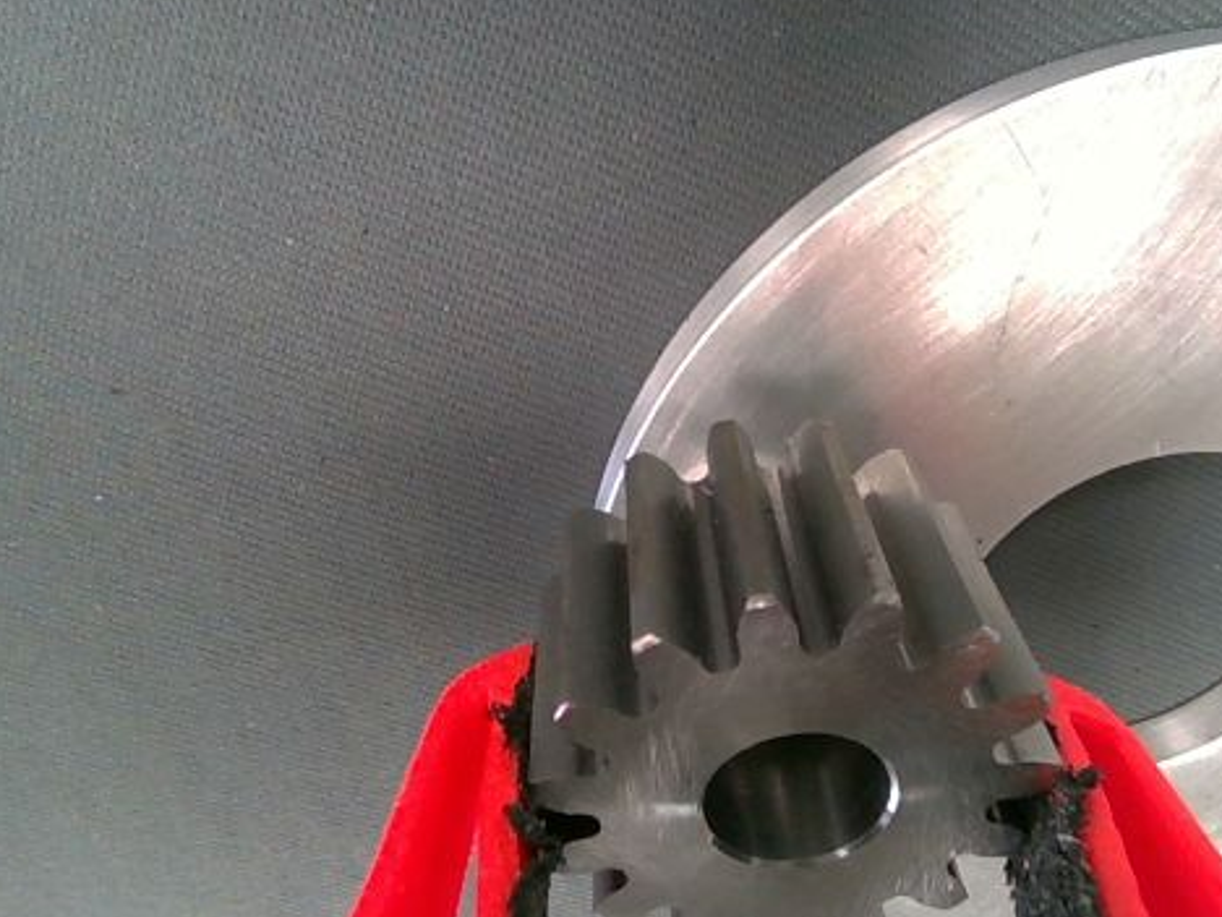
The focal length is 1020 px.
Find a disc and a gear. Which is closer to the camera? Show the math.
Disc: at (1197, 241), depth ~ 9.9 cm
Gear: at (792, 685), depth ~ 7.3 cm
Compare the depths: 7.3 < 9.9
Answer: gear
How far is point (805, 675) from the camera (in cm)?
7.3
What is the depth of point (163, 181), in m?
0.10
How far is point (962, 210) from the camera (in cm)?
9.4
